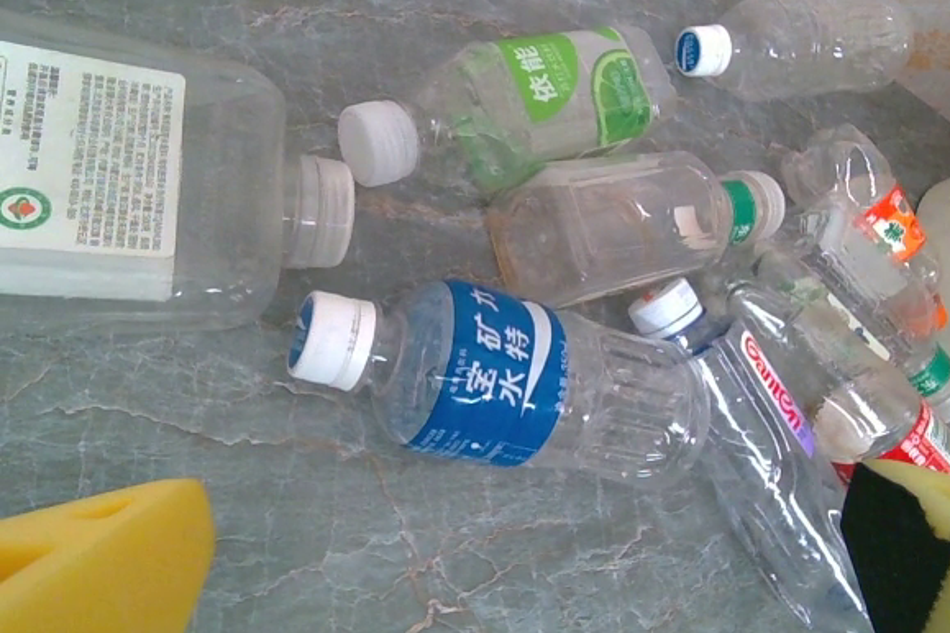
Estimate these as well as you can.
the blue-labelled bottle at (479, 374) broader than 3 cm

Yes

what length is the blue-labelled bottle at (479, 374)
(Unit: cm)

Around 15.9 cm, longest side.

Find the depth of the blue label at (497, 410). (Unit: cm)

Around 21.3 cm.

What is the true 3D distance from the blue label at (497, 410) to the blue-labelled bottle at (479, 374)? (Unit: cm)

That's roughly 1.4 cm.

